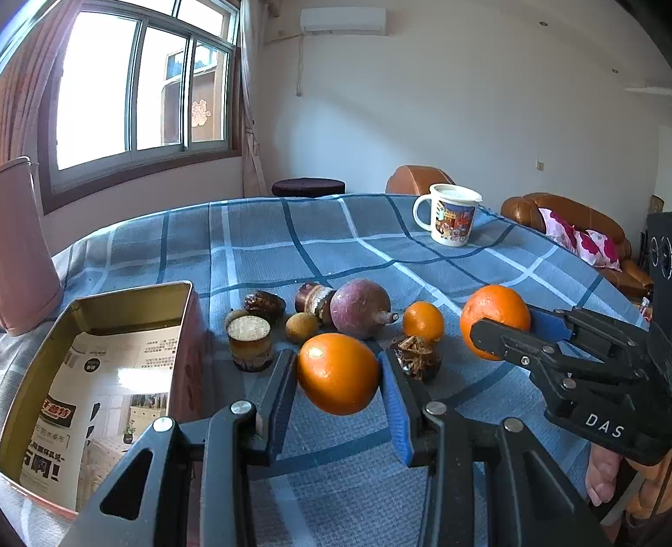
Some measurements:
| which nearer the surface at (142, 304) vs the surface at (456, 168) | The surface at (142, 304) |
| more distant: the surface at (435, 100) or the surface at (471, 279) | The surface at (435, 100) |
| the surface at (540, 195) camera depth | 2.02 m |
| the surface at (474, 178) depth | 2.32 m |
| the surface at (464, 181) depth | 2.34 m |
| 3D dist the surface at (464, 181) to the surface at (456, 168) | 0.15 m |
